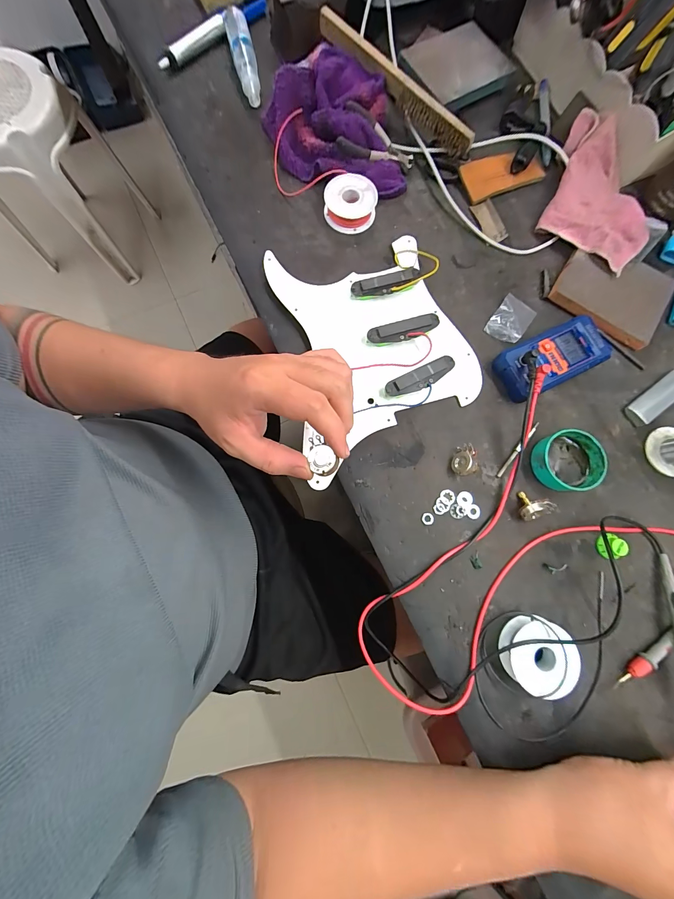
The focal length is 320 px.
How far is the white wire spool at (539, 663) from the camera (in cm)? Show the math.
Edge pixels: (538, 616), (538, 698)
True size ≈ 7.6 cm
Size in pixels = 698 - 616 = 82 px
Distance from the camera = focal length * true size / size in pixels = 320 * 7.6 / 82 = 29.7 cm
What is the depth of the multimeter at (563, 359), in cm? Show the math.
Edge pixels: (499, 383), (600, 333)
True size ≈ 12.4 cm
Size in pixels = sqrt((600 - 499)^2 + (383 - 333)^2) = 113 px
Distance from the camera = focal length * true size / size in pixels = 320 * 12.4 / 113 = 35.1 cm
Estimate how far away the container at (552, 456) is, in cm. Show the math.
Edge pixels: (529, 460), (607, 460)
True size ≈ 8.0 cm
Size in pixels = 607 - 529 = 78 px
Distance from the camera = focal length * true size / size in pixels = 320 * 8.0 / 78 = 32.8 cm
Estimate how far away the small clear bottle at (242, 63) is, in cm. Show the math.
Edge pixels: (231, 6), (256, 108)
True size ≈ 13.3 cm
Size in pixels = sqrt((256 - 231)^2 + (108 - 6)^2) = 105 px
Distance from the camera = focal length * true size / size in pixels = 320 * 13.3 / 105 = 40.5 cm
